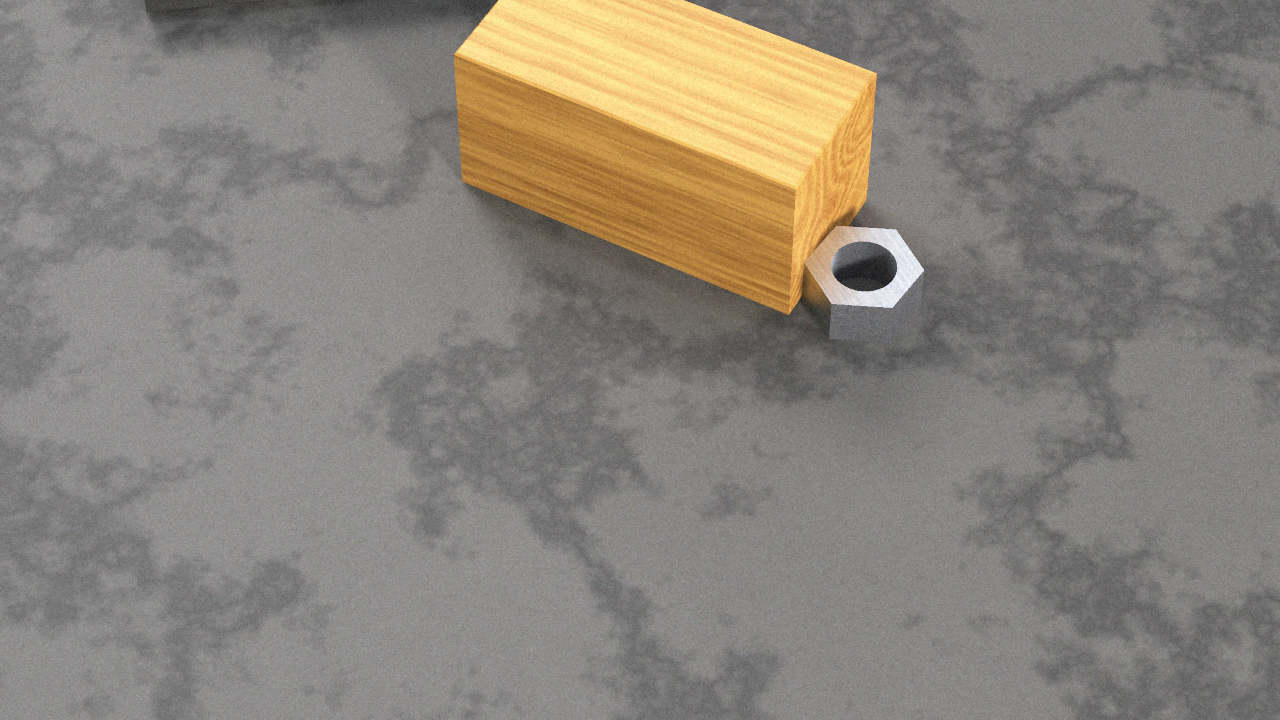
Query: Taking 44 centimetres as the threshold, is the block seen at (668, 134) beyond it from the camera?
Result: yep
Query: Report the depth value at the nut seen at (863, 261). Measure in centimetres. Leave out the unit.
Result: 77.2
Query: Taking depth into account, what's the distance between the nut seen at (863, 261) and the block seen at (668, 134), in centimetres? Leave out the unit.
Result: 6.4
Query: Find the distance between point (534, 1) and the camera. Measure in centimetres. Leave out the unit.
Result: 77.3
